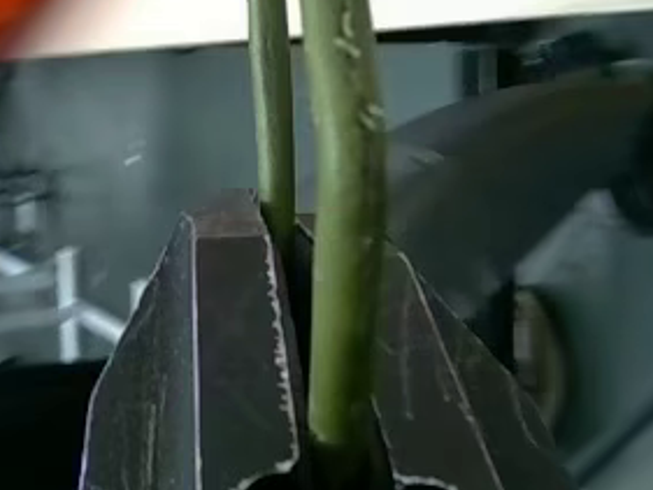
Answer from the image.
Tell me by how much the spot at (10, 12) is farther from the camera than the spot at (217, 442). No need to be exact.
about 7 inches
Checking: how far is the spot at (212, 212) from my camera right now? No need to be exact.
about 3 inches
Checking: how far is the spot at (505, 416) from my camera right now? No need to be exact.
about 3 inches
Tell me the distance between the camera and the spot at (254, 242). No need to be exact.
about 3 inches
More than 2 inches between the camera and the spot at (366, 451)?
yes
